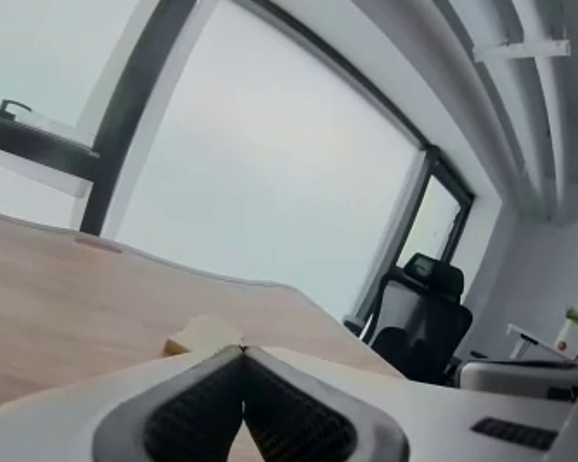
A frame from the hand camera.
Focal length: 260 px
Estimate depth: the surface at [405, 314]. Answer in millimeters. 1337 mm
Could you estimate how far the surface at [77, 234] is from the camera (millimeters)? 529 mm
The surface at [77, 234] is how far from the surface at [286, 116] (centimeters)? 97 cm
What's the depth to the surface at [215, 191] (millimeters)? 1061 mm
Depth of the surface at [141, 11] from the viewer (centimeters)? 67 cm
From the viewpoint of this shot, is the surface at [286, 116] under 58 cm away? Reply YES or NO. NO
